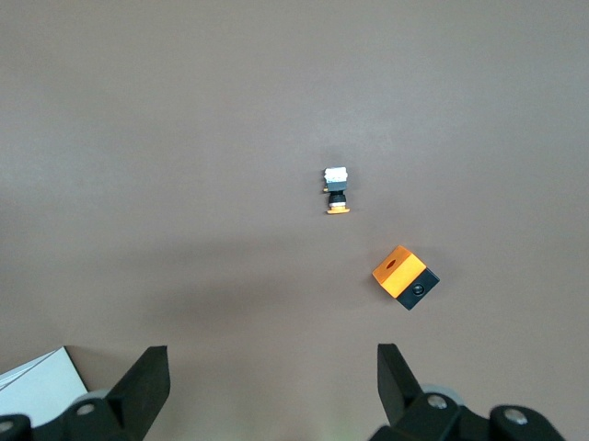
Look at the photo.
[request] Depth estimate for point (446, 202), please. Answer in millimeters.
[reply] around 620 millimeters
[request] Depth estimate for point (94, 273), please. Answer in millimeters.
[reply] around 644 millimeters
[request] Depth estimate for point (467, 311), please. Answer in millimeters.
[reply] around 647 millimeters
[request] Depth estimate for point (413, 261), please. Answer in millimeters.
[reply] around 560 millimeters
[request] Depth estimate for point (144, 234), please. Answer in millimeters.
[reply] around 634 millimeters
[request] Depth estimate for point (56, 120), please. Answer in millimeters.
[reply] around 609 millimeters
